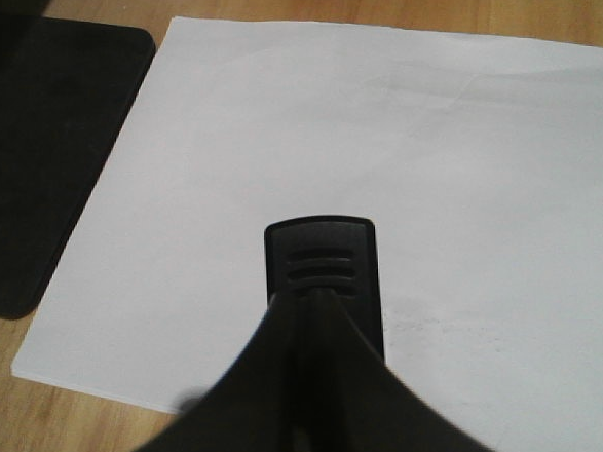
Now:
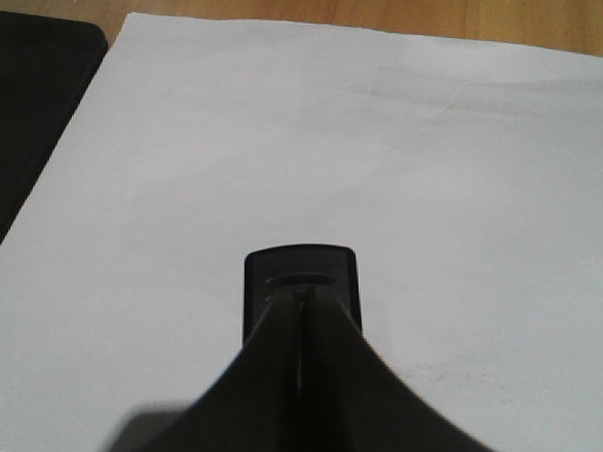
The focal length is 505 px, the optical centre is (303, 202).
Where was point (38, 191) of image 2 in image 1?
[104, 178]
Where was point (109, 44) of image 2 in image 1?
[157, 47]
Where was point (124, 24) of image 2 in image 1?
[169, 28]
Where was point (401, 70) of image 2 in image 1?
[416, 64]
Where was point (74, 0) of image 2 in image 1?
[124, 7]
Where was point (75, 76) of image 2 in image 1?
[130, 77]
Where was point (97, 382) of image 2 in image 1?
[160, 335]
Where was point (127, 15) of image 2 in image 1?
[171, 20]
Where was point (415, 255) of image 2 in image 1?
[426, 229]
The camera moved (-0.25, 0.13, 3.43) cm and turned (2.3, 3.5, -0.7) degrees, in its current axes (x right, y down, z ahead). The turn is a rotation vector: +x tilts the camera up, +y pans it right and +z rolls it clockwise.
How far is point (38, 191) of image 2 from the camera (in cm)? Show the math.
Same point in image 1: (104, 178)
Lens distortion: small
With the camera's turn undone = (104, 178) rotated by (-2.3, -3.5, 0.7) degrees = (68, 195)
Parallax in x = 68 - 38 = 30 px
Pixels from centre = 68 - 303 = -235 px
Depth = (focal length × move right - pixels from centre × move ahead) / parallax = (505 × (-0.25) - (-235) × 3.43) / 30 = (-126.25 - (-806.05)) / 30 = 679.8 / 30 = 22.7 cm
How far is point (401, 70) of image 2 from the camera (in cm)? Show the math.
Same point in image 1: (416, 64)
Lens distortion: small
With the camera's turn undone = (416, 64) rotated by (-2.3, -3.5, 0.7) degrees = (385, 88)
Parallax in y = 88 - 70 = 18 px
Pixels from centre = 88 - 202 = -114 px
Depth = (focal length × move down - pixels from centre × move ahead) / parallax = (505 × 0.13 - (-114) × 3.43) / 18 = (65.65 - (-391.02)) / 18 = 456.67 / 18 = 25.4 cm
